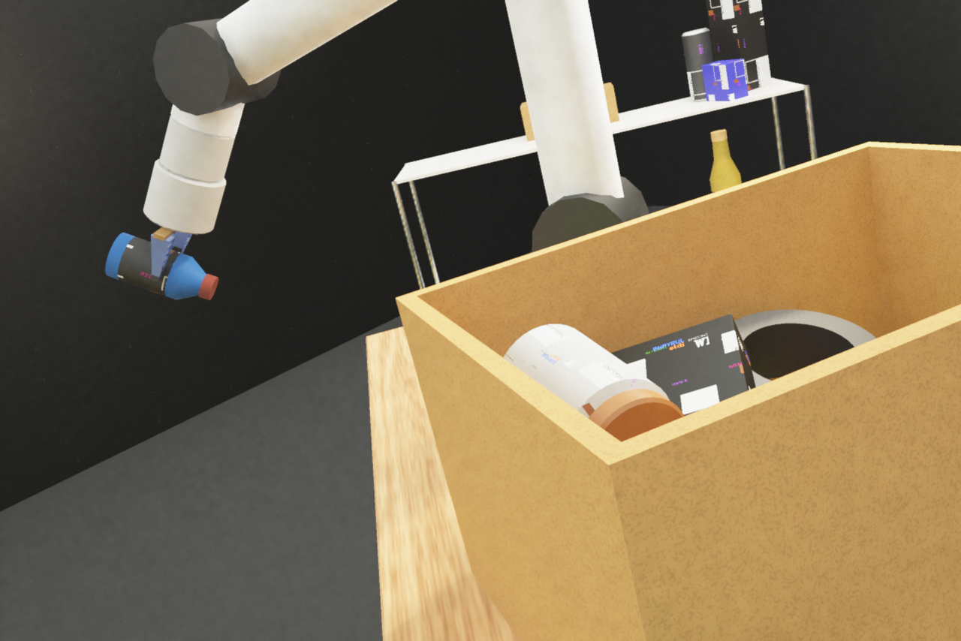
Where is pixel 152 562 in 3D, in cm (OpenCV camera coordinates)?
(-88.4, 65.3, 235.1)

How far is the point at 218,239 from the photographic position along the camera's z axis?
3.36m

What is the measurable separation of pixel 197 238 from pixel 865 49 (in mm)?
2852

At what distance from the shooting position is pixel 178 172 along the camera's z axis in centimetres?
98.2

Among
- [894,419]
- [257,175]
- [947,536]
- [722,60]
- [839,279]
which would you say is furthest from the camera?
[257,175]

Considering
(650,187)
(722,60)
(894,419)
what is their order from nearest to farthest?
(894,419) < (722,60) < (650,187)

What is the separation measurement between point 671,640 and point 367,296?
3558 millimetres

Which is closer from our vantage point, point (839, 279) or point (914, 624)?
point (914, 624)

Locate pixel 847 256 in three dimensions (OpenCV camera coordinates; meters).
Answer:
(0.292, -0.051, 0.693)

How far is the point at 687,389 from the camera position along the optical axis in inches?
20.83

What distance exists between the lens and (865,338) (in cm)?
59.7

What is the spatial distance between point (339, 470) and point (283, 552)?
16.12 inches

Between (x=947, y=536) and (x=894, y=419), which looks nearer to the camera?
(x=894, y=419)

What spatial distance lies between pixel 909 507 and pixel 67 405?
10.274 feet

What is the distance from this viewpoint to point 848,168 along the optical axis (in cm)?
67.4

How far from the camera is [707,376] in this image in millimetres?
529

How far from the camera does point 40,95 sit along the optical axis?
114.18 inches

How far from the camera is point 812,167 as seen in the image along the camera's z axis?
66.3 centimetres

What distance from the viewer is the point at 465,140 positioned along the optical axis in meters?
4.14

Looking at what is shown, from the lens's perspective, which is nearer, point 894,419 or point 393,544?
point 894,419

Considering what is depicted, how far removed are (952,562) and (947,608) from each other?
0.075ft

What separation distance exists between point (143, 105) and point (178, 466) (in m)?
1.29

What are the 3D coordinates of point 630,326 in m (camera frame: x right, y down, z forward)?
(0.110, 0.005, 0.638)
